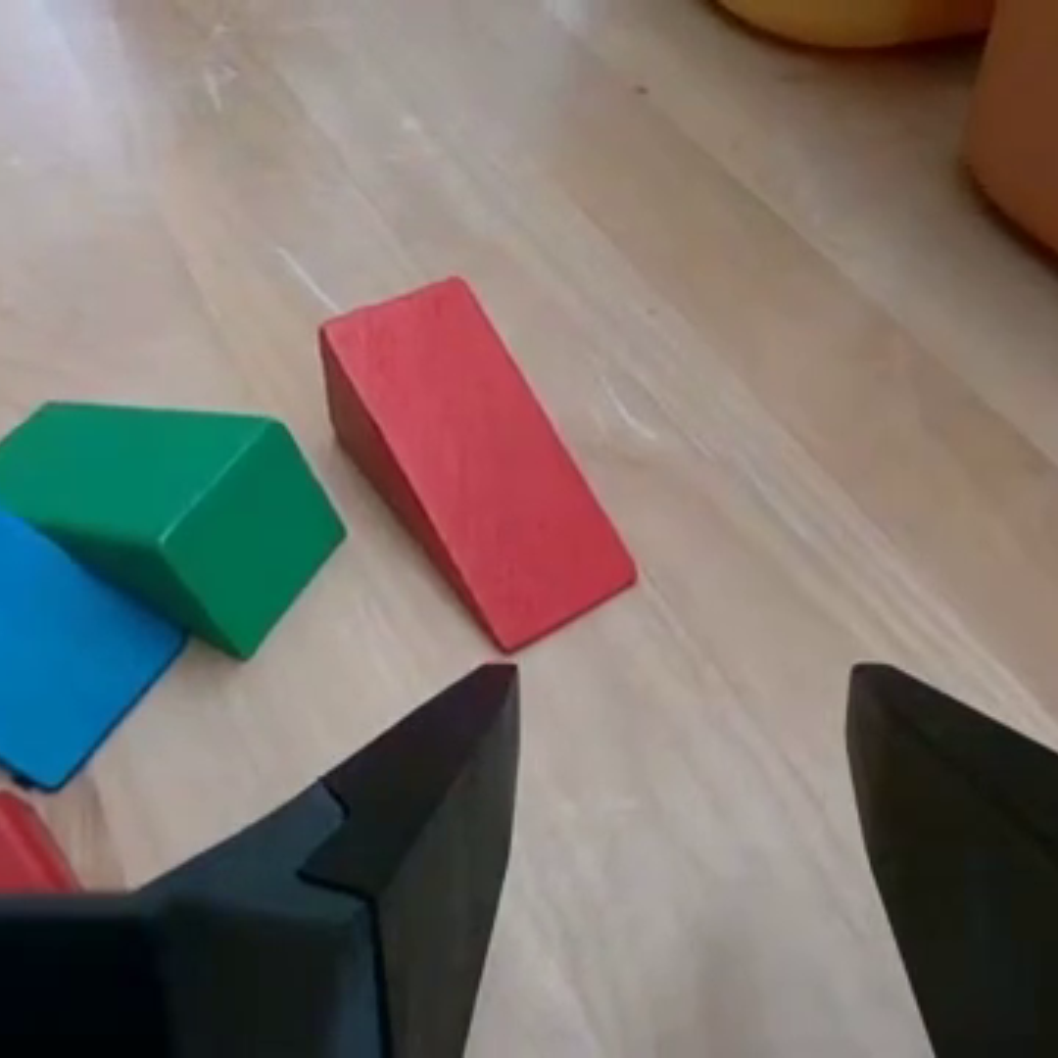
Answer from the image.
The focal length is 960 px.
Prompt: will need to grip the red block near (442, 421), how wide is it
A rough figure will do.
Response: Best guess: 0.03m.

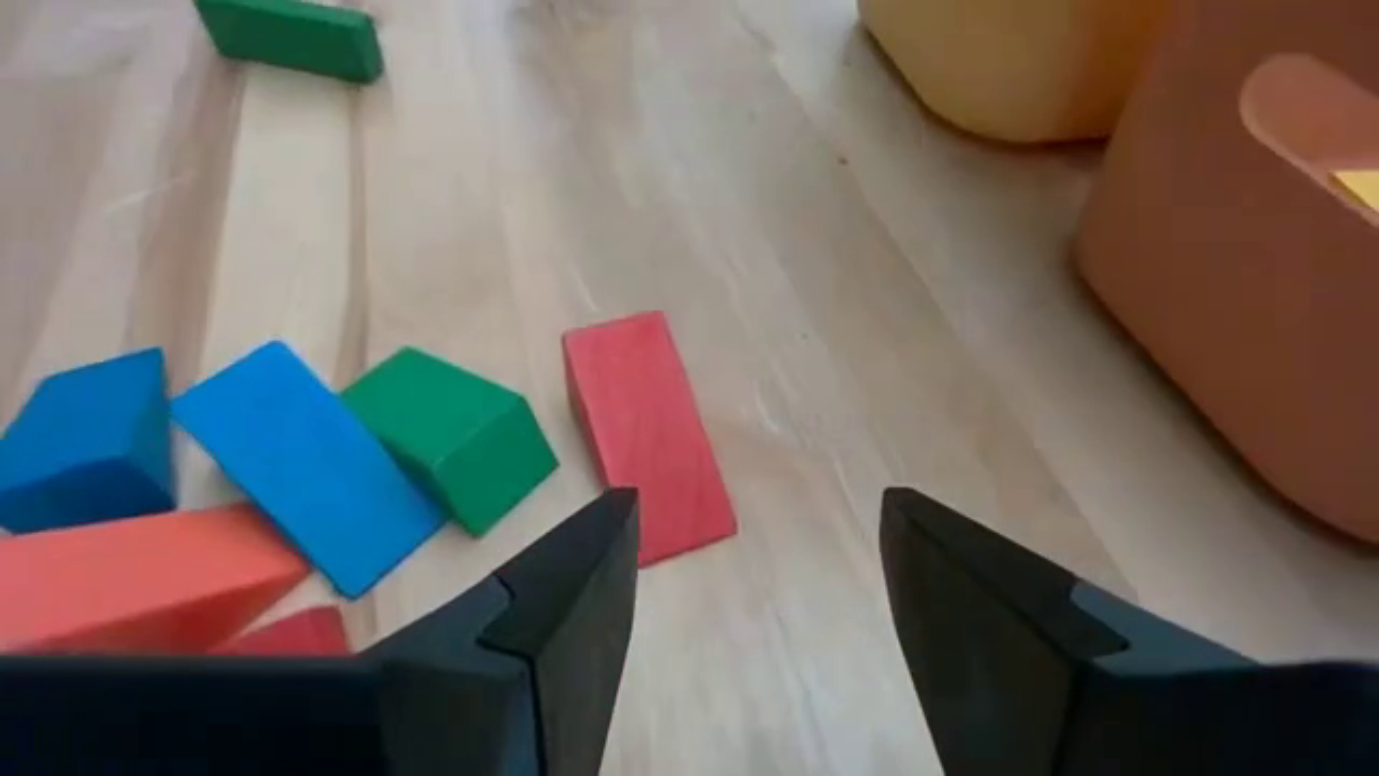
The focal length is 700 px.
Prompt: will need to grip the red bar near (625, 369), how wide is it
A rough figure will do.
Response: Best guess: 0.03m.

